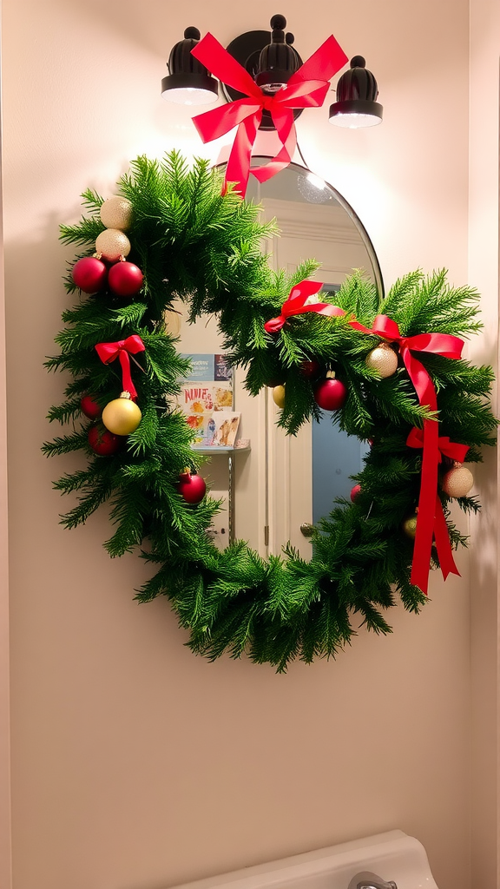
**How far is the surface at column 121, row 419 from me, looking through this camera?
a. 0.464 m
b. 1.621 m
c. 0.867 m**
b

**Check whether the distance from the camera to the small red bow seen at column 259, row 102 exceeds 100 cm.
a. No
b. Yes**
b

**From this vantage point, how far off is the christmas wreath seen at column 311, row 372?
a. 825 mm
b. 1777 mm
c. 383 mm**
b

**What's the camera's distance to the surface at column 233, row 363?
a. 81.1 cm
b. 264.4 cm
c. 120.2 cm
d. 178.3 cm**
d

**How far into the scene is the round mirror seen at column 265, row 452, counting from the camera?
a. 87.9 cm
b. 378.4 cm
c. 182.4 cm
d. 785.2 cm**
c

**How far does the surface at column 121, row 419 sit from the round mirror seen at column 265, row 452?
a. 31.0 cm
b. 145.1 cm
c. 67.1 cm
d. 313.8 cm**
a

